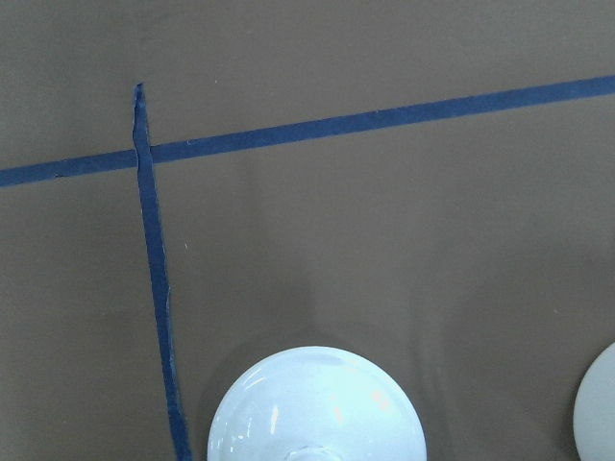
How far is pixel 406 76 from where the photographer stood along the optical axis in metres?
0.238

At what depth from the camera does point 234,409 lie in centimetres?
22.3

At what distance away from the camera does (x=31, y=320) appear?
0.246m

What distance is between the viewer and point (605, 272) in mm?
230

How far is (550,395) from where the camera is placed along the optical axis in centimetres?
23.0

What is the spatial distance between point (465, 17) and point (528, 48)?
3.7 centimetres

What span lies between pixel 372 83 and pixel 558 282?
0.469ft

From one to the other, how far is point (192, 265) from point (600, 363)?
0.706 feet

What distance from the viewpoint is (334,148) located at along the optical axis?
9.40 inches

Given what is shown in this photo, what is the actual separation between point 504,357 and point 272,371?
12.0 centimetres

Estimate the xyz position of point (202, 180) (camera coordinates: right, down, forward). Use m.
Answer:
(-0.057, -0.028, 0.242)

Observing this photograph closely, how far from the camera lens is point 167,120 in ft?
0.800

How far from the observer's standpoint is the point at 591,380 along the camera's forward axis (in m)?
0.221

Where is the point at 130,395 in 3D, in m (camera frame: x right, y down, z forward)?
(-0.096, 0.088, 0.242)

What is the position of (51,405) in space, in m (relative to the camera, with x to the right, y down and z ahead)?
(-0.141, 0.095, 0.244)

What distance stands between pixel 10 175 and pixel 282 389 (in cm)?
19.1

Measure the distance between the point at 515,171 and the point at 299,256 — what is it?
122 mm

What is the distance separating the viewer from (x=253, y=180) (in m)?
0.240
